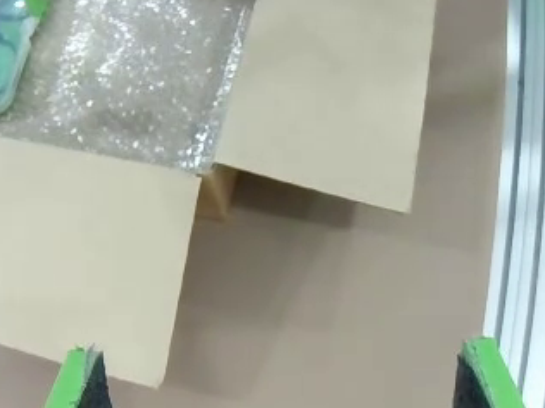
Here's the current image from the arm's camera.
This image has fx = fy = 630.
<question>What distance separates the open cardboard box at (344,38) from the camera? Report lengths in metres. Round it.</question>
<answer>Looks like 0.39m.</answer>
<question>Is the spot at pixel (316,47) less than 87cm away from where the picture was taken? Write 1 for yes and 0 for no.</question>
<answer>1</answer>
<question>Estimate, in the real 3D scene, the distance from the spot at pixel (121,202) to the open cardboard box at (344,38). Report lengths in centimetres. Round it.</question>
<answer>Roughly 17cm in a straight line.</answer>
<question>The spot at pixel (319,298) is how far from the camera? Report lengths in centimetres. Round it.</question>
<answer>The spot at pixel (319,298) sits about 43cm away.</answer>
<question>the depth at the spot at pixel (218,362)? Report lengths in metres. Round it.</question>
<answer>It's 0.42m away.</answer>
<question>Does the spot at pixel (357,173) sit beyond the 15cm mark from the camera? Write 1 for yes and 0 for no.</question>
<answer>1</answer>
